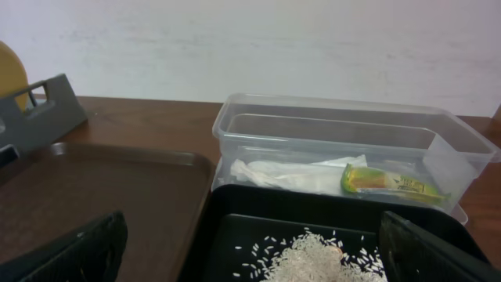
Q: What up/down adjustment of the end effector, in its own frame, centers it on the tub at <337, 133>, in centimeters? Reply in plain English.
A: The gripper's vertical error to the tub at <337, 133>, expressed in its own frame, is 8.7 centimeters down.
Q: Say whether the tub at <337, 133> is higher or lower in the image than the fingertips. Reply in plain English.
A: The tub at <337, 133> is higher in the image.
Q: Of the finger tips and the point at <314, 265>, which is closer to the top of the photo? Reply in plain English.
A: The finger tips are closer to the top edge than the point at <314, 265>.
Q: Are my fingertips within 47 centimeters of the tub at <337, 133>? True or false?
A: true
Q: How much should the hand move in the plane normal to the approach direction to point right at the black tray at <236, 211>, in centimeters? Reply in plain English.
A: Shift 1.6 centimeters to the left and 14.2 centimeters down.
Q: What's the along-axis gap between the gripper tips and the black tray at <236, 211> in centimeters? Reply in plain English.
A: That'd be 17.9 centimeters.
